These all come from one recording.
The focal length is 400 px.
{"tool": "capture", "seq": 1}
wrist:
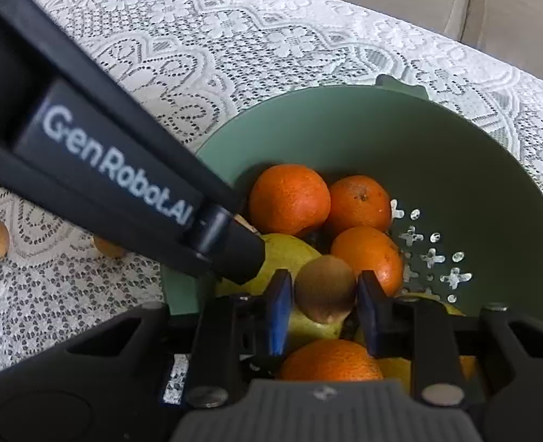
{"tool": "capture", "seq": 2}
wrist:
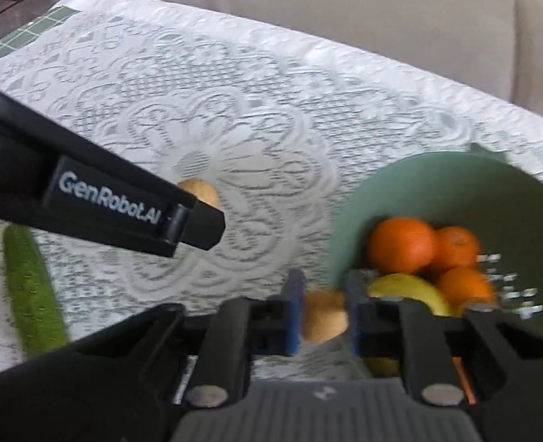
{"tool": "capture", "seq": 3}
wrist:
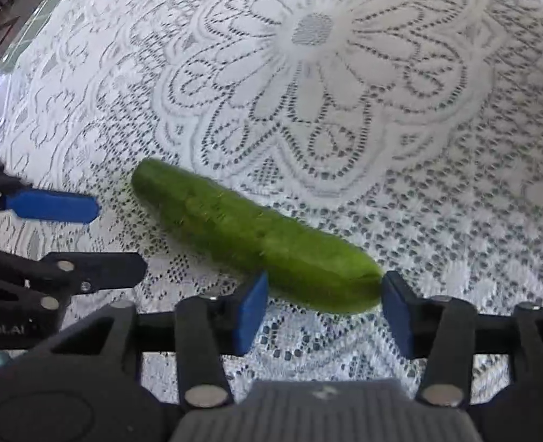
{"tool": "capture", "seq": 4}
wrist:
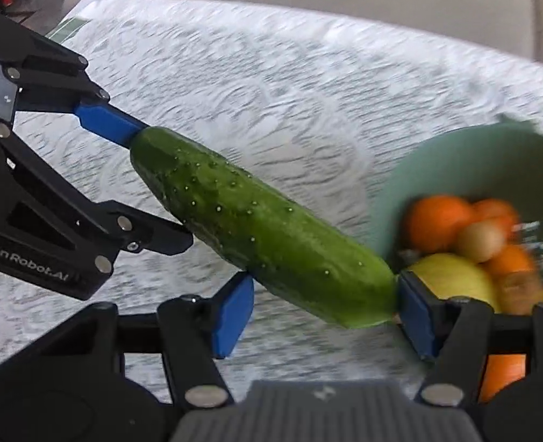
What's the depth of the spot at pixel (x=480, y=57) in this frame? It's 422 mm away.
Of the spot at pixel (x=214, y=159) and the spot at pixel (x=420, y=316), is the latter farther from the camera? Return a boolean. false
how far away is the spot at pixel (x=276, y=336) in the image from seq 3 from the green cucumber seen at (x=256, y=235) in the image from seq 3 roughly 67 mm
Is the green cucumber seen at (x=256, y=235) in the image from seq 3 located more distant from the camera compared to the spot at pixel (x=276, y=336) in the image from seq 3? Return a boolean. false
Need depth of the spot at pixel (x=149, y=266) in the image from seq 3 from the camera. Roughly 248 mm from the viewpoint.
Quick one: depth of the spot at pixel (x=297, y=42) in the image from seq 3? I'd estimate 268 mm.
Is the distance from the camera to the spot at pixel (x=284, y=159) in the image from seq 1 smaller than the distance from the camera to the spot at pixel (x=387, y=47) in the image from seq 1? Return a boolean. true
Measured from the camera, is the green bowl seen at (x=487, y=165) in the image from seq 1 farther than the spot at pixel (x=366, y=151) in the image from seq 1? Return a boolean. false
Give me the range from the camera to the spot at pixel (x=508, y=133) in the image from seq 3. 191 mm from the camera.
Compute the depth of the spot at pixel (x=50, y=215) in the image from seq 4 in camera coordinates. About 131 mm.
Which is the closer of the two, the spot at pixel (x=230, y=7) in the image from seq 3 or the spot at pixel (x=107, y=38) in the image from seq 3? The spot at pixel (x=230, y=7) in the image from seq 3 is nearer the lens.
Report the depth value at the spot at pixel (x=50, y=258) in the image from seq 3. 156 mm from the camera.
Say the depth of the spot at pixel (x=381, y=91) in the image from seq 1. Roughly 219 mm from the viewpoint.
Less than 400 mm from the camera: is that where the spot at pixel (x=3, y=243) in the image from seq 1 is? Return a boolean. true
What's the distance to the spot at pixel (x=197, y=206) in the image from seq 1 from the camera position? Its depth is about 74 mm.
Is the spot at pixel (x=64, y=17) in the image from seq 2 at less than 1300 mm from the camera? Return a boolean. true
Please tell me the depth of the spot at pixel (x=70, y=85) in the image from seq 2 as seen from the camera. Its depth is about 460 mm.
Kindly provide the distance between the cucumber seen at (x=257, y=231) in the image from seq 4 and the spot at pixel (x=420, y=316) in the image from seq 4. Roughly 63 mm.
